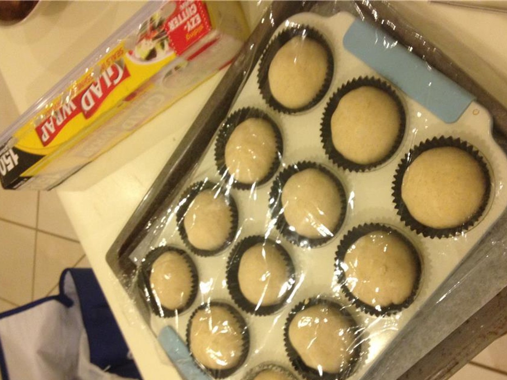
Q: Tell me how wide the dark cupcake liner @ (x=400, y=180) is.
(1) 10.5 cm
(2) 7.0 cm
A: (2)
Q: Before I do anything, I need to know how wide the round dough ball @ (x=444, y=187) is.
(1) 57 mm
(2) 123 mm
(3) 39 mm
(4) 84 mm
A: (1)
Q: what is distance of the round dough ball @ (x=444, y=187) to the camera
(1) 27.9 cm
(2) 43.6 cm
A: (2)
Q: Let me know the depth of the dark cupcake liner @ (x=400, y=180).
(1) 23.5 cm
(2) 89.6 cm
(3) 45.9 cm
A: (3)
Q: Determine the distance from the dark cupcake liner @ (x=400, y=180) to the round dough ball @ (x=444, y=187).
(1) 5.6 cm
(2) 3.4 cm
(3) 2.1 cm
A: (2)
